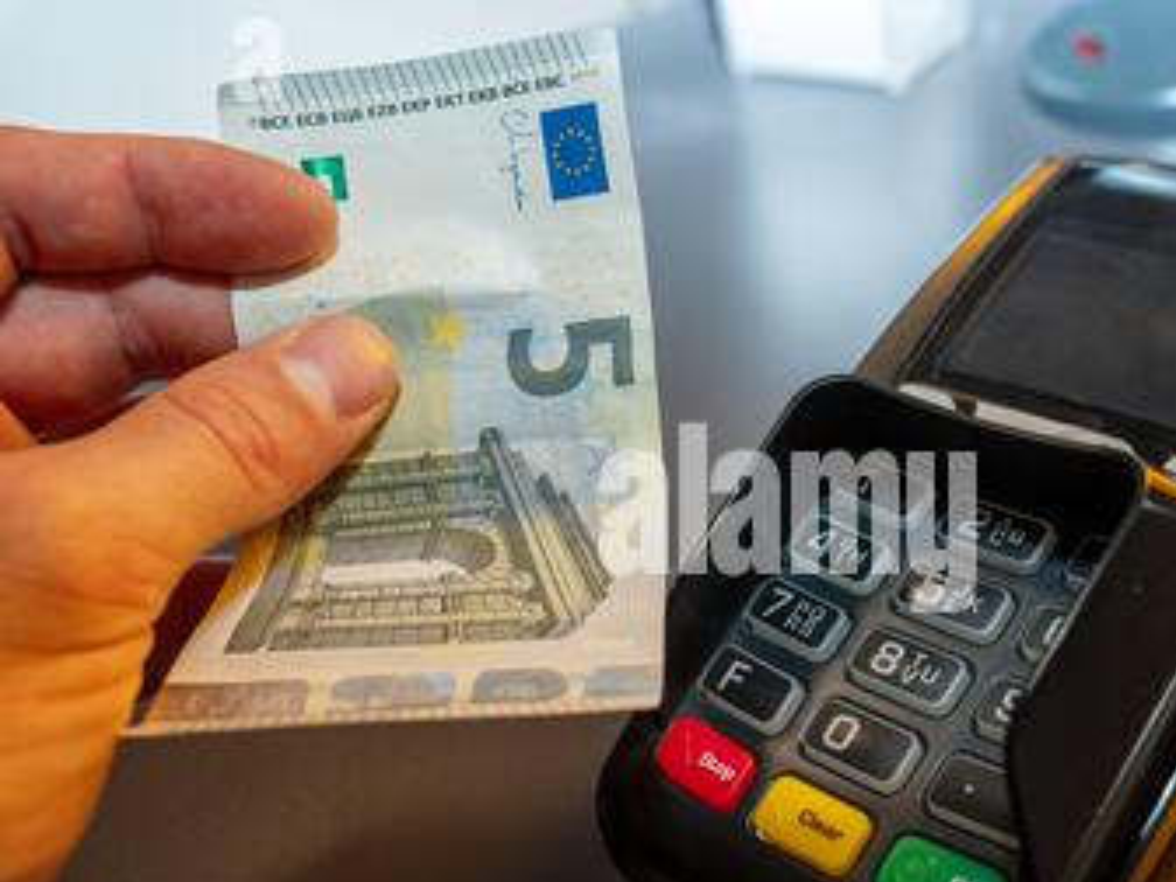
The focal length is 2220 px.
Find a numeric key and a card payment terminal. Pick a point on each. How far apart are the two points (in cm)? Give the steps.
Numeric key: pixel (908, 673), depth ≈ 36.3 cm
Card payment terminal: pixel (1076, 617), depth ≈ 34.2 cm
Gap in the image plane ≈ 2.7 cm
Depth gap = 36.3 - 34.2 = 2.1 cm
Straight-line distance = √(gap in the image plane² + depth gap²) = √(2.7² + 2.1²) = 3.4 cm
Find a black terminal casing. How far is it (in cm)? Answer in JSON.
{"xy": [1118, 638], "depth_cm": 34.3}
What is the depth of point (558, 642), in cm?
37.6
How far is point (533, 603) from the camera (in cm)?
38.5
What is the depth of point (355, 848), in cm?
39.8
